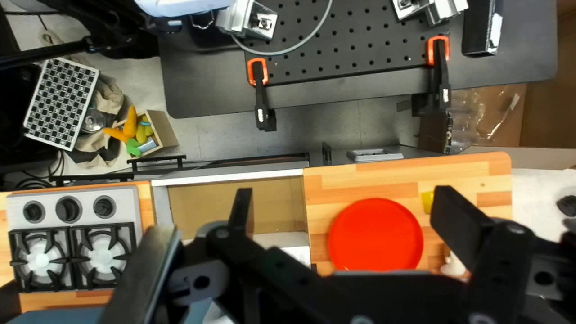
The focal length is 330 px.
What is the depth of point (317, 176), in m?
0.666
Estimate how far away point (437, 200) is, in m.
0.157
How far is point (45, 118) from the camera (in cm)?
119.7
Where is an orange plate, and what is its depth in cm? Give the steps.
Position in the image: (375, 237)
Opposite edges: (329, 234), (422, 234)
Size in pixels = 422 - 329 = 93 px
Physical size ≈ 18.3 cm
Depth = focal length × physical size / size in pixels = 330 × 18.3 / 93 = 64.9 cm
